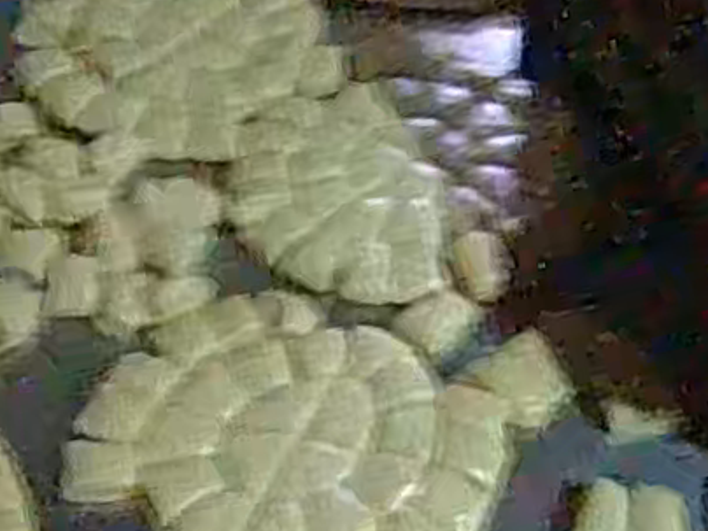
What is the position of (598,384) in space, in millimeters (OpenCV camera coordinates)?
(143, 70, 708)

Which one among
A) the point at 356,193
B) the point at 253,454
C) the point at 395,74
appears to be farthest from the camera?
the point at 395,74

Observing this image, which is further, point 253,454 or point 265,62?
point 265,62

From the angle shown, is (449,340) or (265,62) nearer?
(449,340)

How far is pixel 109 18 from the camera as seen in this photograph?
2.810ft

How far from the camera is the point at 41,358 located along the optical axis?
0.69 m

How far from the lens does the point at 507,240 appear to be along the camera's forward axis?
77.5 cm

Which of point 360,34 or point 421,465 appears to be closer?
point 421,465

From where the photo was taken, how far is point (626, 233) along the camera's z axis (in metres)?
0.76

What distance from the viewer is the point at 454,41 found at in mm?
912

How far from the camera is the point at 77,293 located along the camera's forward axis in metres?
0.71

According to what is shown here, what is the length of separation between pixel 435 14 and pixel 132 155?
0.27 m

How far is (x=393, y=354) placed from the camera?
70.7 centimetres

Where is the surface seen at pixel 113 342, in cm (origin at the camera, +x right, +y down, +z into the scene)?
(-14.1, 4.5, 69.7)

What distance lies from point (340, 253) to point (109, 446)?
0.630ft

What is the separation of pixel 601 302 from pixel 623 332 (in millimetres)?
26

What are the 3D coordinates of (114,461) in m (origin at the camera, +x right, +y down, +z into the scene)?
(-0.131, 0.108, 0.652)

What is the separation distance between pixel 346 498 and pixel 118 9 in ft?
1.35

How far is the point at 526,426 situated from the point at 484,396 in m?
0.03

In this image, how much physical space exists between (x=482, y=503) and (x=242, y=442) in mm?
136

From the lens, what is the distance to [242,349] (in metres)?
0.70

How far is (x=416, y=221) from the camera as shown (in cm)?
77.4

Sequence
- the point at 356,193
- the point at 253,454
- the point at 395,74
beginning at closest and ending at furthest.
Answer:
the point at 253,454 < the point at 356,193 < the point at 395,74
